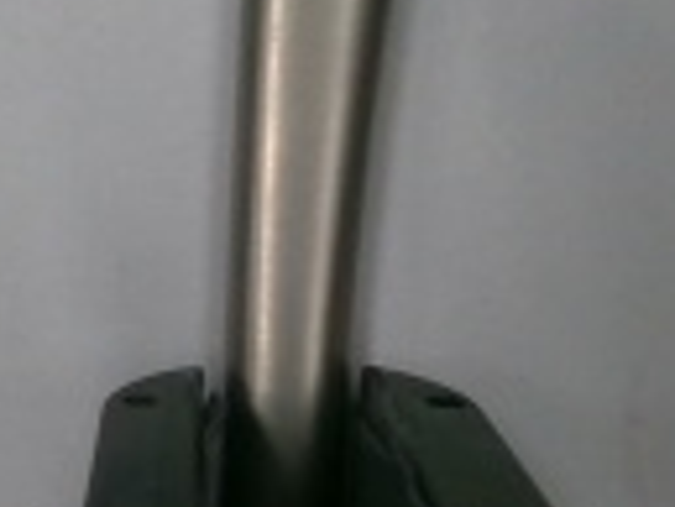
The picture puts the point at [143, 128] at a depth of 4.2 inches.
Measured in 3D, the distance from the point at [143, 128] to the point at [279, 133] is 0.6 inches.
Seen from the camera, the point at [468, 269] lies at a depth of 4.4 inches.
The camera depth at the point at [400, 211] is 4.2 inches.
Looking through the camera, the point at [567, 431] is about 4.4 inches away.
